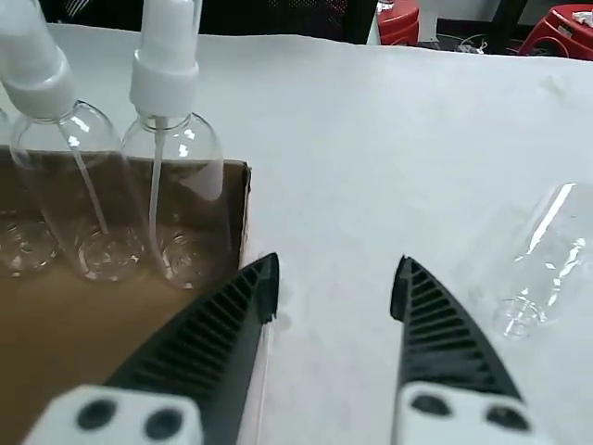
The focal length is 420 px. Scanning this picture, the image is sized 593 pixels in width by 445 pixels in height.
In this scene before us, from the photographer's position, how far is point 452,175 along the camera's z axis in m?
0.33

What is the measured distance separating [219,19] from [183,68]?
473 mm

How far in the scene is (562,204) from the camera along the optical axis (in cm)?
31.8

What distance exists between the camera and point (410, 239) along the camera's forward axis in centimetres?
27.7

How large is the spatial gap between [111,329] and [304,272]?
108 millimetres

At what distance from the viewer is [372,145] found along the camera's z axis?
0.35 m

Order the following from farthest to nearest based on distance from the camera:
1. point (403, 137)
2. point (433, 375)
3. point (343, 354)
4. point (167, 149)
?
point (403, 137)
point (343, 354)
point (167, 149)
point (433, 375)

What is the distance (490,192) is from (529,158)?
0.229ft

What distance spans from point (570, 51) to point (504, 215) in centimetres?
119.3

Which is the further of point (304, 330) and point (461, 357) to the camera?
point (304, 330)

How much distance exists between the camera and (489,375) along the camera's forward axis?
0.08m

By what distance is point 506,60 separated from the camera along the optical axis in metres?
0.48

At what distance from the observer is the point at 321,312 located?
0.23 metres

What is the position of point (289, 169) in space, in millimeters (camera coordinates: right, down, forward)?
(-11, -41, 317)

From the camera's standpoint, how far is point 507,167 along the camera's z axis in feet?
1.13

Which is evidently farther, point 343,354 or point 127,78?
point 127,78

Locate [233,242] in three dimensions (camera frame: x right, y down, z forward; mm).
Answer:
(-42, 11, 245)

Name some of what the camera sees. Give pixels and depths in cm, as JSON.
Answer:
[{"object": "bottle", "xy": [545, 260], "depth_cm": 27.6}]
